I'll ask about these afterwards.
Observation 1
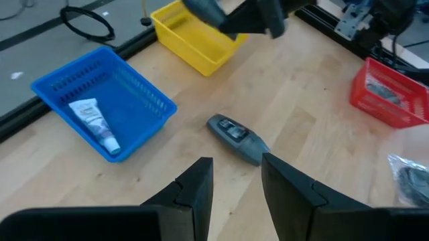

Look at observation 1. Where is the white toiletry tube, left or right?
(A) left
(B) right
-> A
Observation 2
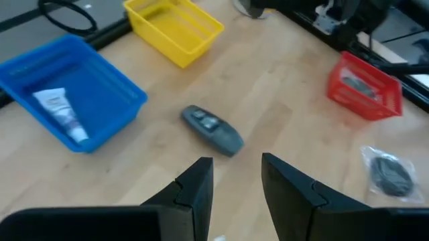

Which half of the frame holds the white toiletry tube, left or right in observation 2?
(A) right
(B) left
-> B
